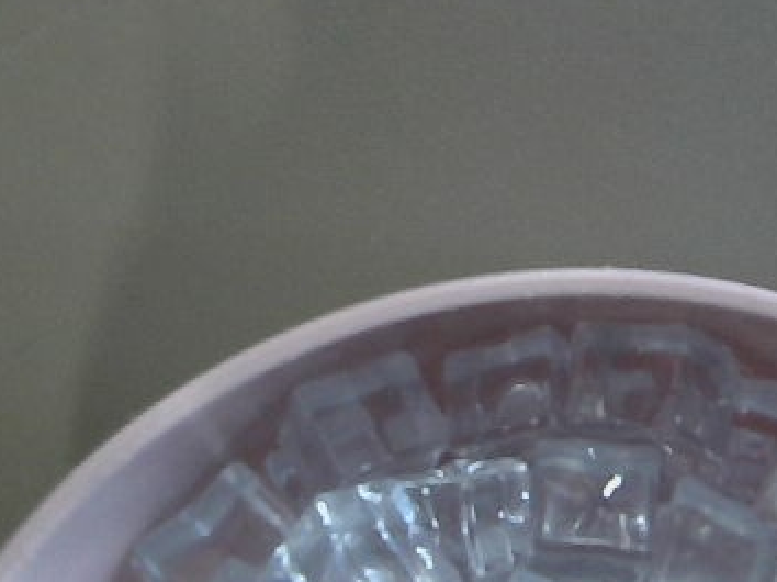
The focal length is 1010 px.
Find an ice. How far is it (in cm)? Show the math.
Position in the image: (200, 558)
Endpoints: (182, 512), (250, 581)
Span in the image = sqrt((250 - 182)**2 + (581 - 512)**2) = 97 px
Real span ~ 1.7 cm
Depth = focal length * real span / span in the image = 1010 * 1.7 / 97 = 17.7 cm
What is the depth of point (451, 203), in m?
0.233
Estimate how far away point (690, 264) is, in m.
0.233
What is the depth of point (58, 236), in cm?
23.5
